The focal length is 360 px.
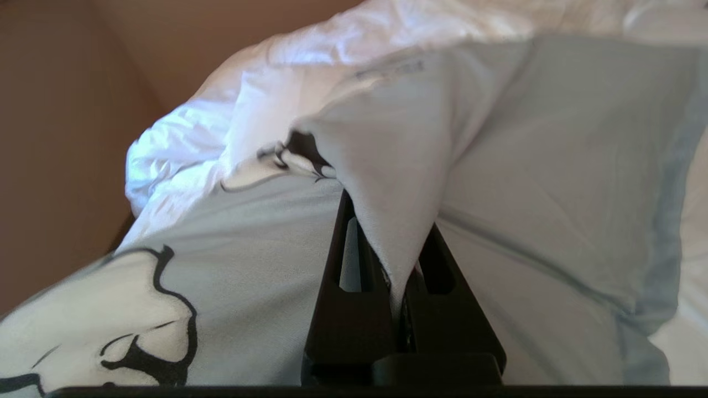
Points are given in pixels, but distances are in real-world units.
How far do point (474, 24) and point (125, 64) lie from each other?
2186mm

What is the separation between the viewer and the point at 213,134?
3.723 ft

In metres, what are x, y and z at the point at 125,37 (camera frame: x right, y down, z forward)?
(-1.438, -1.018, 2.228)

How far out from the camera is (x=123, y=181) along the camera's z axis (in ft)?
6.788

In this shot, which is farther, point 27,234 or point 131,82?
point 131,82

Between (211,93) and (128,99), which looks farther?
(128,99)

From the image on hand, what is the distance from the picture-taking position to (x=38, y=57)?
67.01 inches

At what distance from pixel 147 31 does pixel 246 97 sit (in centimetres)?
171.6

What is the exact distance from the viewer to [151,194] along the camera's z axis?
3.914 feet

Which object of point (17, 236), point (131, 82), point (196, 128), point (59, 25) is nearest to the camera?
point (196, 128)

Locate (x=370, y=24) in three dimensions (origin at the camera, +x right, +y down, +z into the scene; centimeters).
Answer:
(5.3, -64.6, 131.2)

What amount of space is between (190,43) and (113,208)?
1117 millimetres

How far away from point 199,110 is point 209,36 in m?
1.362

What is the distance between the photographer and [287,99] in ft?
3.096

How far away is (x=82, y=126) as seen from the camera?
186.7cm

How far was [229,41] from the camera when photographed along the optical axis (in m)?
2.256

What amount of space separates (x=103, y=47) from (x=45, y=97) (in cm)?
56.4

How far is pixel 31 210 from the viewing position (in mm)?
1548

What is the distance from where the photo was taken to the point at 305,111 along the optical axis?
91.5 cm

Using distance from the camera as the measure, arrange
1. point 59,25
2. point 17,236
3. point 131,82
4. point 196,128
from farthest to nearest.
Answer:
point 131,82
point 59,25
point 17,236
point 196,128

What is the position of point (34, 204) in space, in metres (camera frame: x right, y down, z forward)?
(-1.412, 0.016, 1.563)

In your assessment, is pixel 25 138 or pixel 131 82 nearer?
pixel 25 138

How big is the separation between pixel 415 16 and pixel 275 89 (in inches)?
23.46
